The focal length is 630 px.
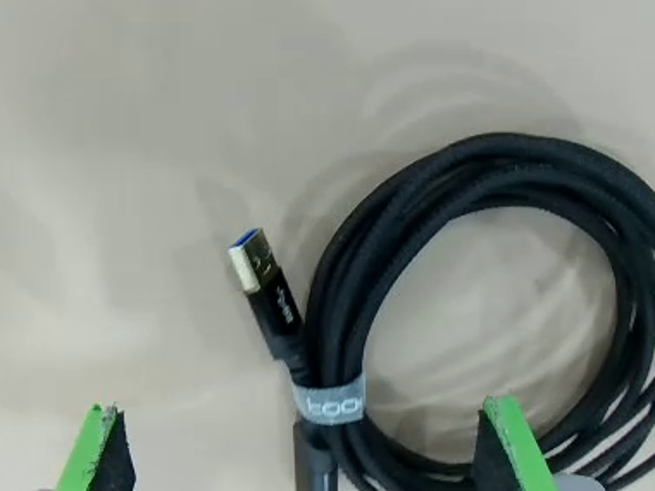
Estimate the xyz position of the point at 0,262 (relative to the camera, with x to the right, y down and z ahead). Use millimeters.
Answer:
(-94, 5, 164)

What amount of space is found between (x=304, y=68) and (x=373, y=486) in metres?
0.123

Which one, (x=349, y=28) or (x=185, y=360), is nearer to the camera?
(x=349, y=28)

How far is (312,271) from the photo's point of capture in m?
0.176

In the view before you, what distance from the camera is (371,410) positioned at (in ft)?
0.636

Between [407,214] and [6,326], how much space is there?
0.122m

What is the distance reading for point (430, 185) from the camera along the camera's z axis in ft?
0.506

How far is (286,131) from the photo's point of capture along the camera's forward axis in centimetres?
16.3

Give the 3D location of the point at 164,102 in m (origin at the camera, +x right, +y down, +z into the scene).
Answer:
(-0.042, -0.037, 0.156)

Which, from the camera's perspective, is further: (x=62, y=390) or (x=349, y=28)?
(x=62, y=390)

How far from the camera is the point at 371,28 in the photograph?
0.157 m

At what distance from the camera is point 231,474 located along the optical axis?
195mm

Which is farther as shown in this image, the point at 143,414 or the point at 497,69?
the point at 143,414

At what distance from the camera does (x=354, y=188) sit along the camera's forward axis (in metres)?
0.170

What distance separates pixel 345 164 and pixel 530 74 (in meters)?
0.058

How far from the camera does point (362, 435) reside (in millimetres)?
172

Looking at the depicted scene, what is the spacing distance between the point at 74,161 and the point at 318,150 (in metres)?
0.066

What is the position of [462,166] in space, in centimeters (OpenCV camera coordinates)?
(3.4, -2.0, 15.5)

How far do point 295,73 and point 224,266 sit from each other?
0.056m

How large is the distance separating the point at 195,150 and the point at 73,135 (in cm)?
3.4

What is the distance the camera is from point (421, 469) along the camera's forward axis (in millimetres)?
190
